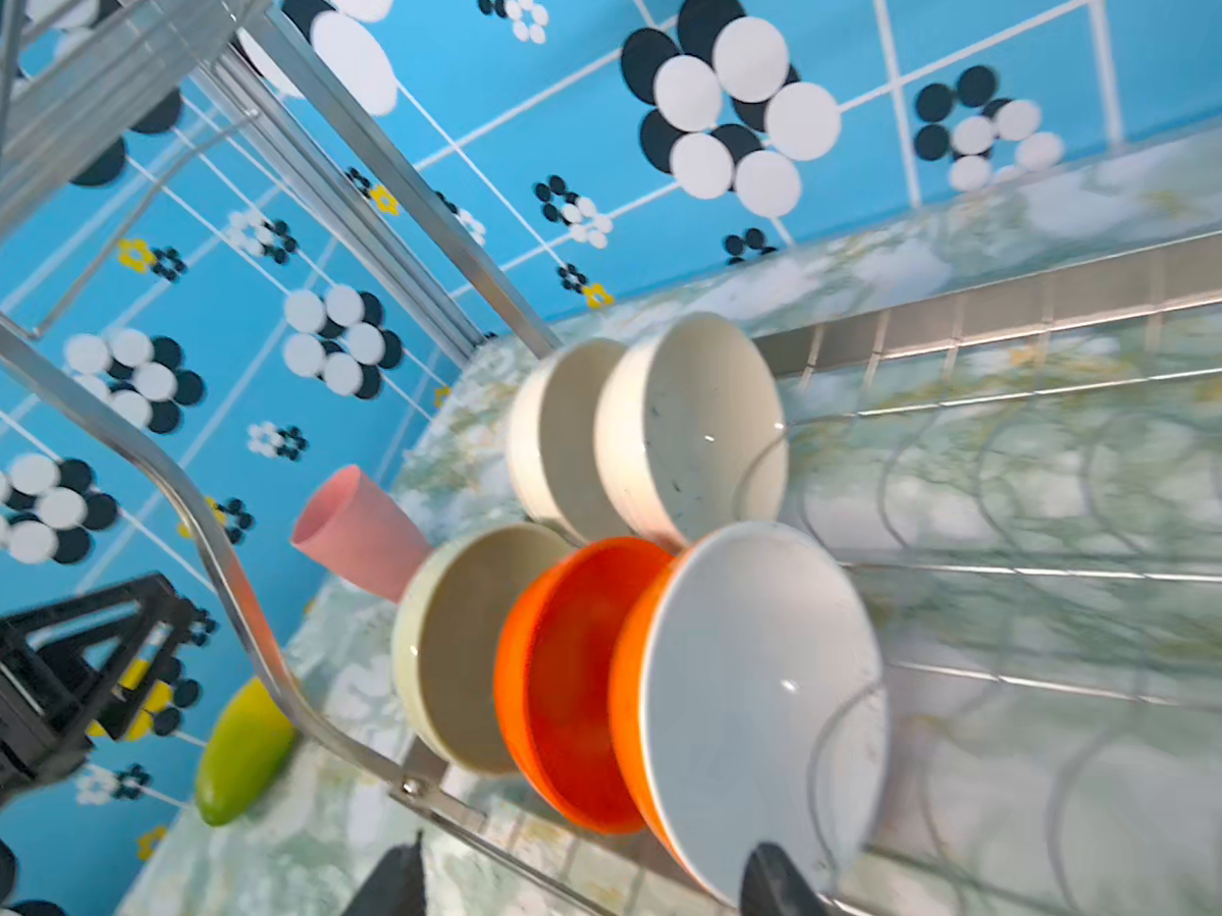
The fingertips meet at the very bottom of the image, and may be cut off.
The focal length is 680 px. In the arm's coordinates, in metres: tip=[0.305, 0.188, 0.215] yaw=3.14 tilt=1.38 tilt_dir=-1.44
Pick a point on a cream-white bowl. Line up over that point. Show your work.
Cream-white bowl: pixel (555, 408)
Where the gripper would land: below the picture
Gap right in the picture ≈ -0.057 m
Gap up in the picture ≈ 0.256 m
Picture right, in the arm's axes = (cos(yaw), sin(yaw)) = (cos(3.14), sin(3.14)) = (-1.000, 0.002)
Picture up, in the arm's axes = (-sin(yaw), cos(yaw)) = (-0.002, -1.000)
Move = gap right · picture right + gap up · picture up = -0.057 · (-1.000, 0.002) + 0.256 · (-0.002, -1.000) = (0.056, -0.256) m
Target = tip + move = (0.305, 0.188) + (0.056, -0.256) = (0.361, -0.068) m
Distance to move = √(0.056² + (-0.256)²) = 0.262 m
Lined up before moving (within 0.02 m)? 0.262 ≥ 0.02, so no
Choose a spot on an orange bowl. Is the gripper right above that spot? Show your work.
Orange bowl: pixel (569, 615)
Where the gripper would land: below the picture
Gap right in the picture ≈ -0.058 m
Gap up in the picture ≈ 0.136 m
Picture right, in the arm's axes = (cos(yaw), sin(yaw)) = (cos(3.14), sin(3.14)) = (-1.000, 0.002)
Picture up, in the arm's axes = (-sin(yaw), cos(yaw)) = (-0.002, -1.000)
Move = gap right · picture right + gap up · picture up = -0.058 · (-1.000, 0.002) + 0.136 · (-0.002, -1.000) = (0.058, -0.136) m
Target = tip + move = (0.305, 0.188) + (0.058, -0.136) = (0.363, 0.052) m
Distance to move = √(0.058² + (-0.136)²) = 0.148 m
Lined up (within 0.02 m)? 0.148 ≥ 0.02, so no
